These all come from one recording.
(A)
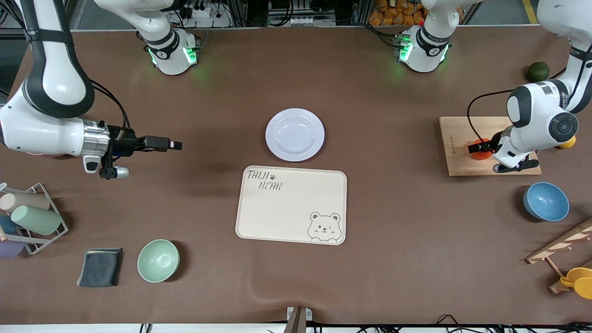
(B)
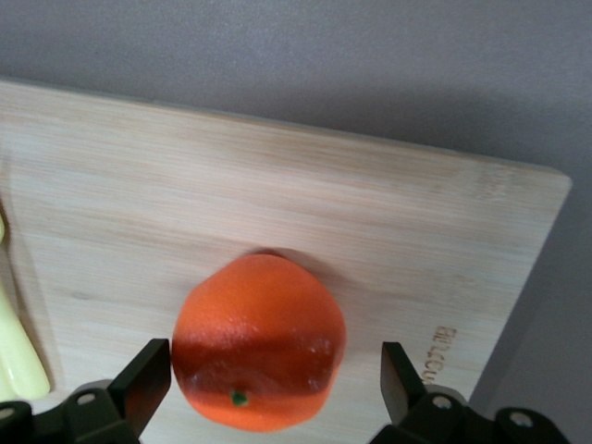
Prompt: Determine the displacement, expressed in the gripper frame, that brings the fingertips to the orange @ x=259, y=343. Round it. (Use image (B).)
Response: Looks like 0 cm to the left, 2 cm up and 3 cm back.

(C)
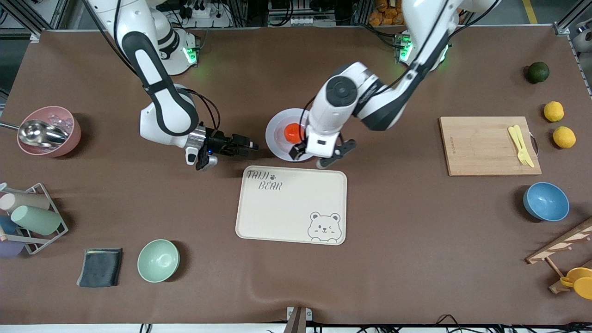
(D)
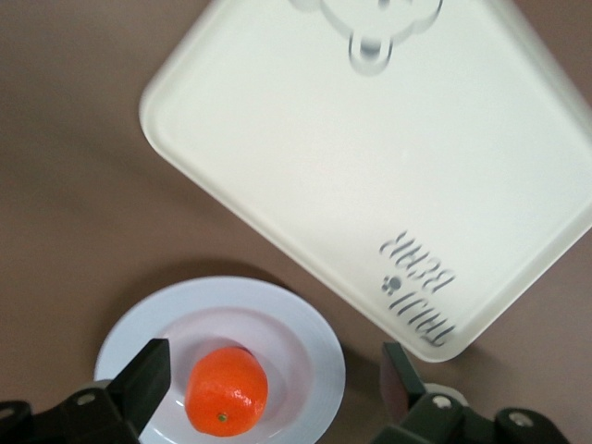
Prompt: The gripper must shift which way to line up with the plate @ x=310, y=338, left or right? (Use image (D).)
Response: Should be right.

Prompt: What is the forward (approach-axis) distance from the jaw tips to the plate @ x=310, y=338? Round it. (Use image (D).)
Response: About 15 cm, forward only.

